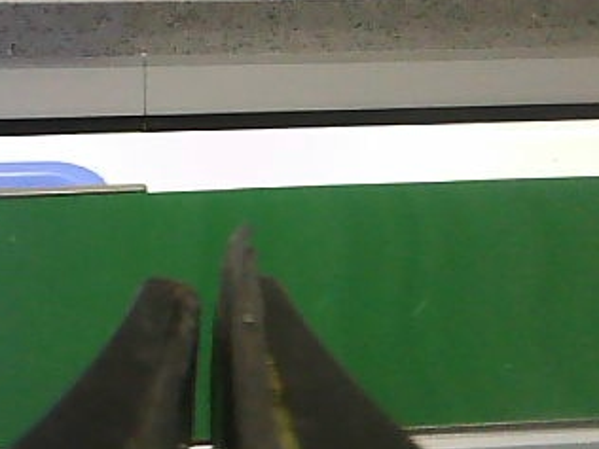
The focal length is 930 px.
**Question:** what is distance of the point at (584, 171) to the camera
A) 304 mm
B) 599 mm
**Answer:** B

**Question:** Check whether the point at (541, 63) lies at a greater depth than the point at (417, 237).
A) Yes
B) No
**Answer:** A

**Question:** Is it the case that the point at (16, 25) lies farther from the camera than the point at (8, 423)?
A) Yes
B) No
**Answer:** A

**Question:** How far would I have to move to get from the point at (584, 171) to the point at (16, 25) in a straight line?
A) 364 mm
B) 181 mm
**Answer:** A

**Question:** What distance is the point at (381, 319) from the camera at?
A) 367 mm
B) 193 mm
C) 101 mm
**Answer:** A

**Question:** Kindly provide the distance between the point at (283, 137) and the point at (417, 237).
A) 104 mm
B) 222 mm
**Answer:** B

